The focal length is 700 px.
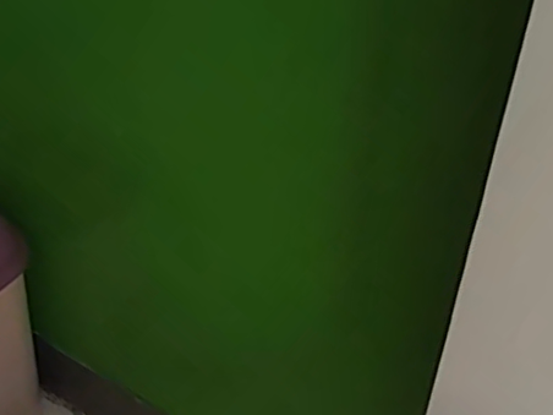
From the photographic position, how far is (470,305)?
40.5 cm

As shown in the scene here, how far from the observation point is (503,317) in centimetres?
39.8

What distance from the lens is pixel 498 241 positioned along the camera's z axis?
1.246ft

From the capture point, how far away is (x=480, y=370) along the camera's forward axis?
1.388 ft

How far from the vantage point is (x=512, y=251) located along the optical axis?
0.378m

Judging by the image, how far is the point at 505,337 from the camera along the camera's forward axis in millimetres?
402

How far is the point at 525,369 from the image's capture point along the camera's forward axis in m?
0.403

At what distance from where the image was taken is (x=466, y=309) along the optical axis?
16.10 inches

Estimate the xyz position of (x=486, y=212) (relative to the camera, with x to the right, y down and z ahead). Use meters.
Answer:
(0.107, 0.003, 0.376)

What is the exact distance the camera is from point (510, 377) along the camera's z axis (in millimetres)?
412
